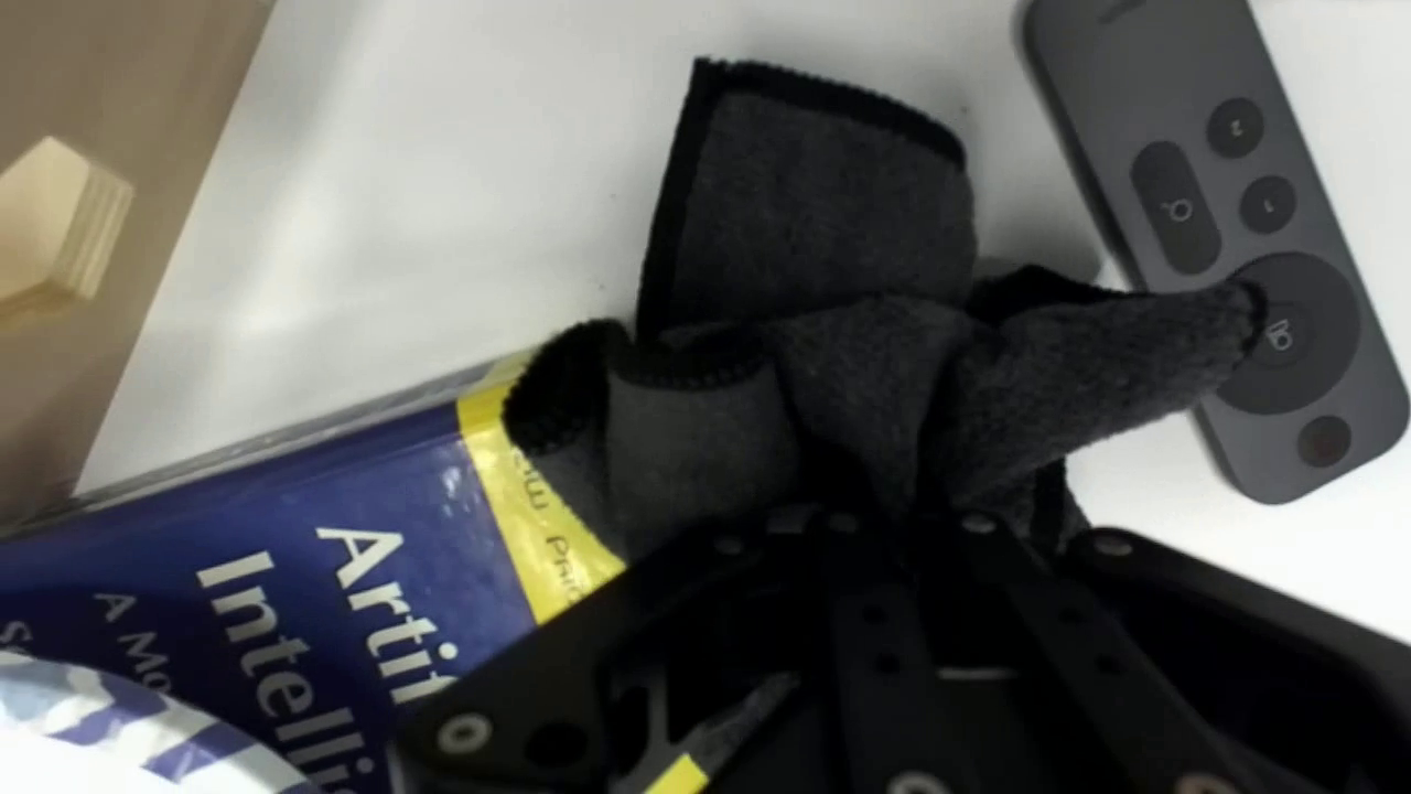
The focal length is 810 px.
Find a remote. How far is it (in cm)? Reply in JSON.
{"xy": [1224, 222], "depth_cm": 18.9}
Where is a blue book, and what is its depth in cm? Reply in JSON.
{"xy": [364, 497], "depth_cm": 15.5}
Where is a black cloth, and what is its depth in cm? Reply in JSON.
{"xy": [821, 210], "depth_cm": 15.8}
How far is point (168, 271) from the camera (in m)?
0.190
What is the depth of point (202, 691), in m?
0.162
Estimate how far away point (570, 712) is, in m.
0.088
